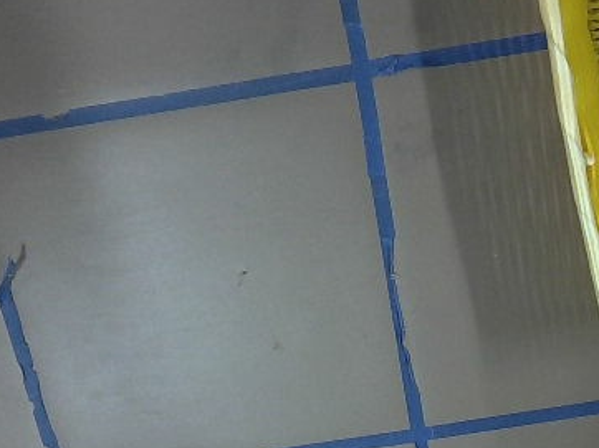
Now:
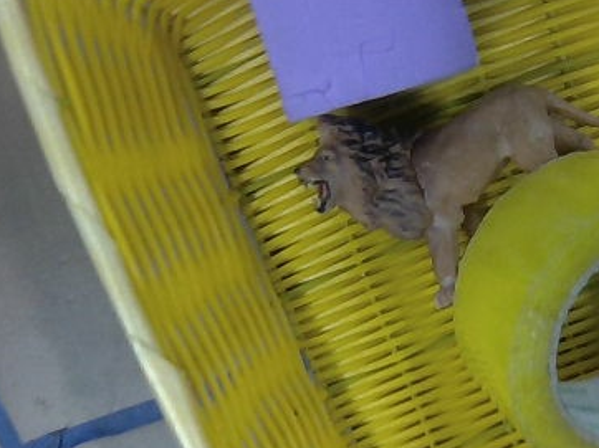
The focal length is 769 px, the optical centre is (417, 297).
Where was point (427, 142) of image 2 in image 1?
out of view
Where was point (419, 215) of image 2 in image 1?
out of view
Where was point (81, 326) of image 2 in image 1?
out of view
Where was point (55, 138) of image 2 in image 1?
out of view
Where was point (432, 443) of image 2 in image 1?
out of view
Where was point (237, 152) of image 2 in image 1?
out of view
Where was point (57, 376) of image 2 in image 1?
[407, 12]
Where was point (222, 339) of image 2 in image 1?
out of view
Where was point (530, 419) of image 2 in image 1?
out of view
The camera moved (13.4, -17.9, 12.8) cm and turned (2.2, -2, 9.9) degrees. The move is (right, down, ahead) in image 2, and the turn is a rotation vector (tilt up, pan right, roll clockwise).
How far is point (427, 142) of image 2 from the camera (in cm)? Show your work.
In image 1: out of view, so can't triangulate
Estimated depth: about 27.4 cm
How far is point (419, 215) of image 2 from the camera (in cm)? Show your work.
In image 1: out of view, so can't triangulate
Estimated depth: about 27.4 cm
